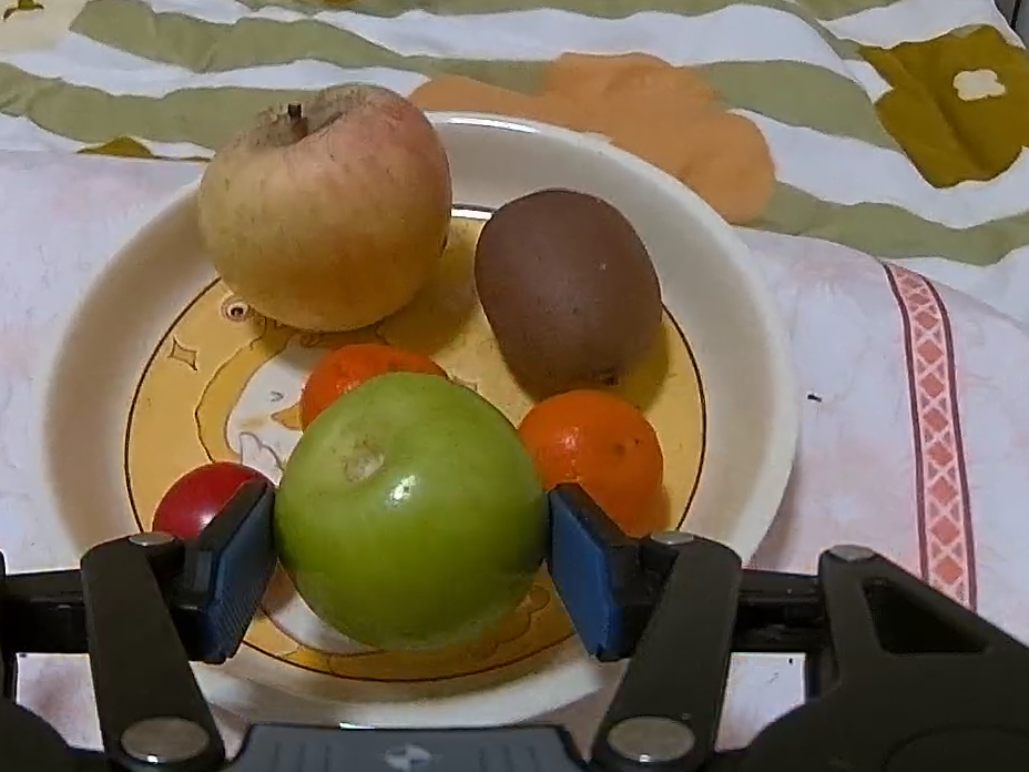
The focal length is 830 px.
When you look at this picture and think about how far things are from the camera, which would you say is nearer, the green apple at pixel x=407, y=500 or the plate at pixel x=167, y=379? green apple
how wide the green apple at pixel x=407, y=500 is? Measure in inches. 1.7
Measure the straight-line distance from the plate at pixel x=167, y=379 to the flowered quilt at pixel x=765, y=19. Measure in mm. 617
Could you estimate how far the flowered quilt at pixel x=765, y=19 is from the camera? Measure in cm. 64.3
